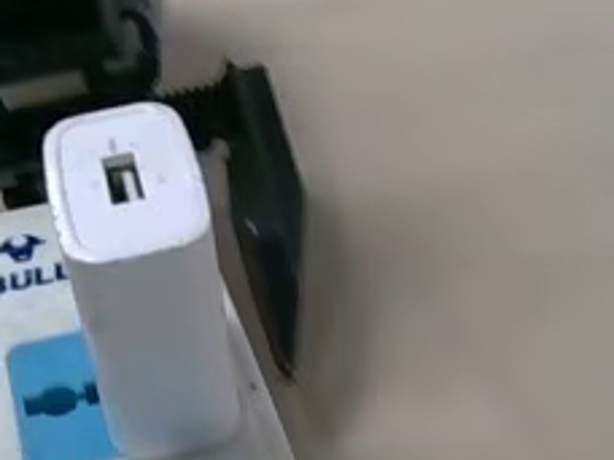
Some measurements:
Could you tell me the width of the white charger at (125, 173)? 2.2 cm
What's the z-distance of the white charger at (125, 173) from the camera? 16.7 cm
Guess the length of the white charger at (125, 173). 5.8 cm
